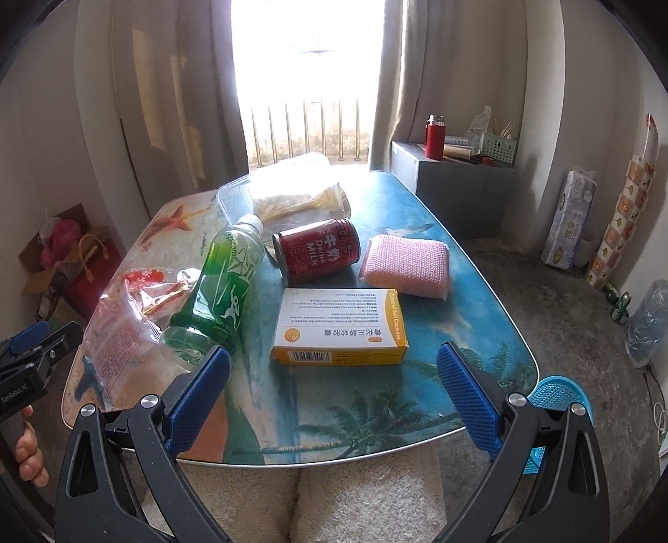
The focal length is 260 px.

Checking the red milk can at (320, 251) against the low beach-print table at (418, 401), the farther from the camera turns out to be the red milk can.
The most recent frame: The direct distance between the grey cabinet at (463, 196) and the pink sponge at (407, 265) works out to 94.5 centimeters.
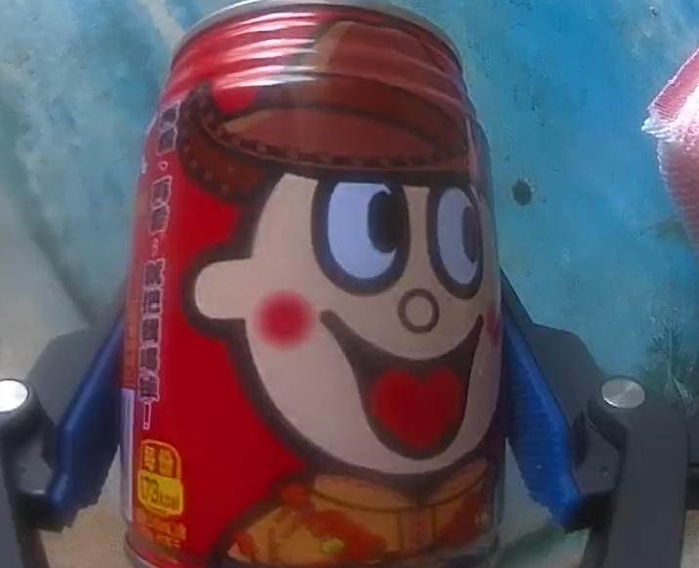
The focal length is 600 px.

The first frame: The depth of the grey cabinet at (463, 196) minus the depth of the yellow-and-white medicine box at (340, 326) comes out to 77.8 centimeters.
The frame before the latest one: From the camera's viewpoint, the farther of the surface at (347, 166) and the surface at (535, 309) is the surface at (347, 166).
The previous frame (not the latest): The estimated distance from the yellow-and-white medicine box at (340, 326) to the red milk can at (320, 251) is 9.1 centimeters.
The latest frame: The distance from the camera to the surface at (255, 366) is 7.7 centimeters.
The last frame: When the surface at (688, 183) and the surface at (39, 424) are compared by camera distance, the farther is the surface at (688, 183).
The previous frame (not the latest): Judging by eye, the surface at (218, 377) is 9.7 centimeters from the camera.
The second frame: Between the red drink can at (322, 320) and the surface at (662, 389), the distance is 14.0 centimeters.
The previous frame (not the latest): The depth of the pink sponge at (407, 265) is 28.7 centimeters.
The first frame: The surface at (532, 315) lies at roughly 80.3 centimeters from the camera.
